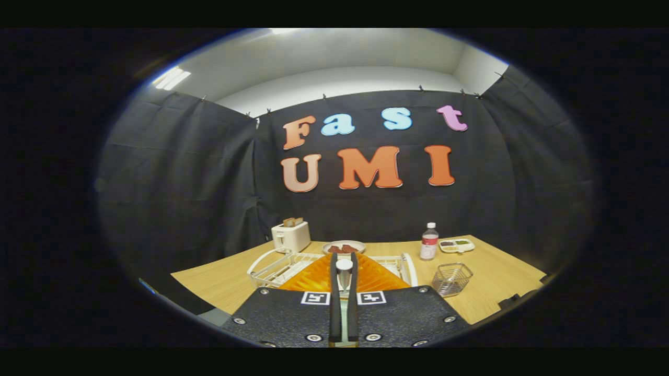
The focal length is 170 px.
(1) what's the real distance the spot at pixel (358, 124) to the spot at pixel (356, 114)
Report lengths in cm. Digits only.
Solution: 8.5
(2) Now determine: the spot at pixel (445, 231) or the spot at pixel (358, 124), which is farther from the camera?
Solution: spot at pixel (358, 124)
(3) Give me the range from the camera to the spot at pixel (356, 114). Report lengths in cm. Digits only.
Solution: 92.3
